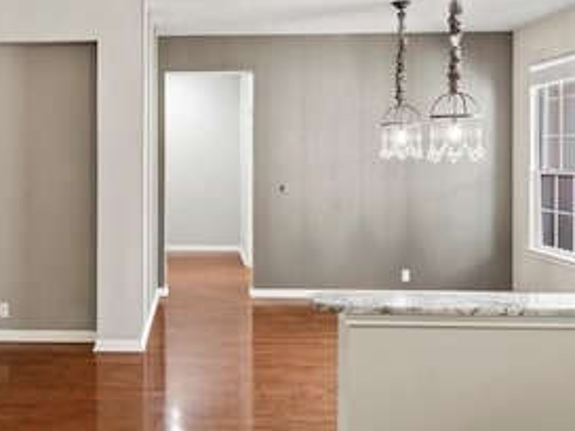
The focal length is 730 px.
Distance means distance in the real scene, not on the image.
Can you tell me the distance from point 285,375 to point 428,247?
3.01 m

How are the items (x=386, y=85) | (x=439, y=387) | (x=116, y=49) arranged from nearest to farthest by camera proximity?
(x=439, y=387) < (x=116, y=49) < (x=386, y=85)

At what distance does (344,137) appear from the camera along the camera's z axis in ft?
23.9

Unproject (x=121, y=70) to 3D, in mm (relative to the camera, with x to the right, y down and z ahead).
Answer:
(-1168, -1019, 4928)

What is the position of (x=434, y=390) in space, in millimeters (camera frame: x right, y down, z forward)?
(562, 685, 3051)

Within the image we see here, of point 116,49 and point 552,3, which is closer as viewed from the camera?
point 116,49

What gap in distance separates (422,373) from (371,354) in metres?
0.21

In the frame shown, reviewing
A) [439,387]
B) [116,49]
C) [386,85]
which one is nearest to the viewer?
[439,387]

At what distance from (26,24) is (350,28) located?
10.3ft

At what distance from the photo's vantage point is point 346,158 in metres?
7.30

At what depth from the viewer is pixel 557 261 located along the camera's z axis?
6617 mm

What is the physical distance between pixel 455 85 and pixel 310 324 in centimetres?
238

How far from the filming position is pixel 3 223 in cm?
518

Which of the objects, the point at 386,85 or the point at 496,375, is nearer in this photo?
the point at 496,375

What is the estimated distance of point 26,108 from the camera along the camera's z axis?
515 centimetres

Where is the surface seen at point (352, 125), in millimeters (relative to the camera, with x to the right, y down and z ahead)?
(610, -898, 7281)

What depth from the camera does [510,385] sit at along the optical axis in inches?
121

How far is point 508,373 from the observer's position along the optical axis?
3079 mm

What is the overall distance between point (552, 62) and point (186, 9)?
3.17m

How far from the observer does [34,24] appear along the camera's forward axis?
4859 mm

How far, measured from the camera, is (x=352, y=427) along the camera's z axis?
3.04m

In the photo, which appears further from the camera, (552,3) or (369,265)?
(369,265)

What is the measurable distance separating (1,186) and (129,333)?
1.46 m
